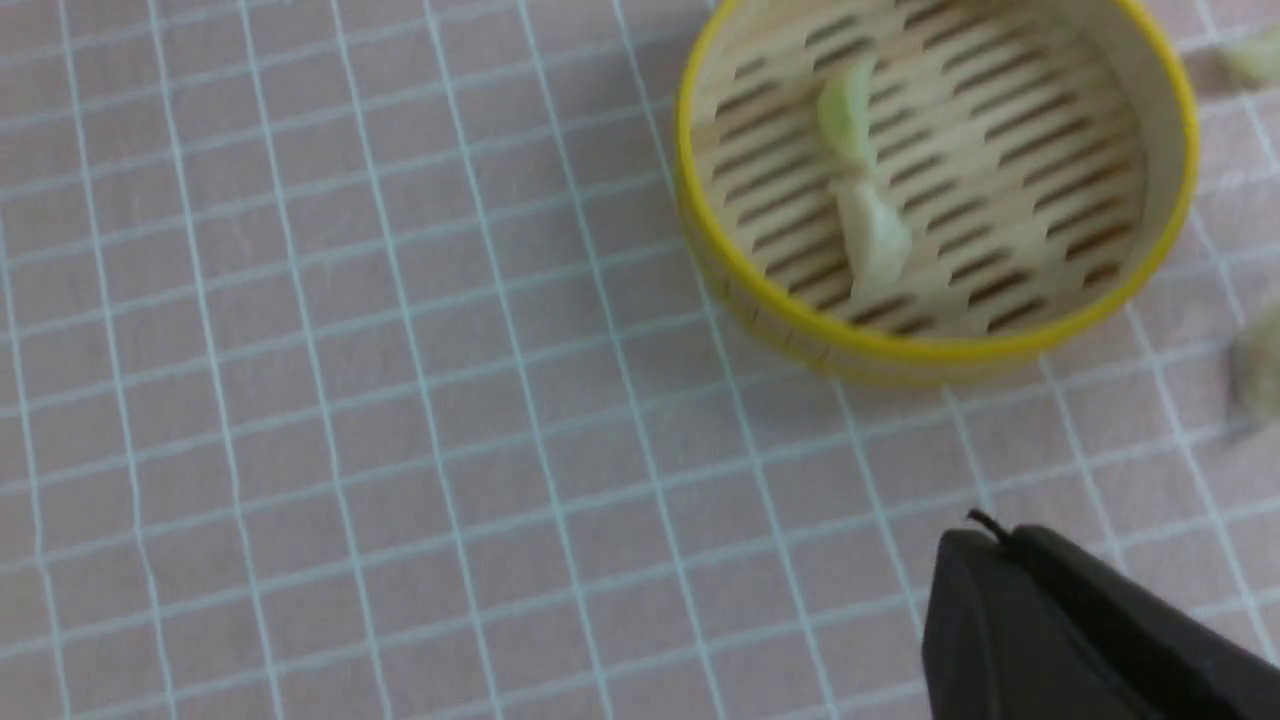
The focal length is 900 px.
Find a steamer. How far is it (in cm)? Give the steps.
Pixel: (939, 344)
Opposite edges: (675, 192), (1193, 192)
Apparent size = 1193 - 675 = 518 px
Real size ~ 21.2 cm
Distance = focal length * real size / apparent size = 900 * 21.2 / 518 = 36.8 cm
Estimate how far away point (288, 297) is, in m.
0.448
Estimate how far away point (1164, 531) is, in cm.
41.1
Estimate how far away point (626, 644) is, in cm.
40.9
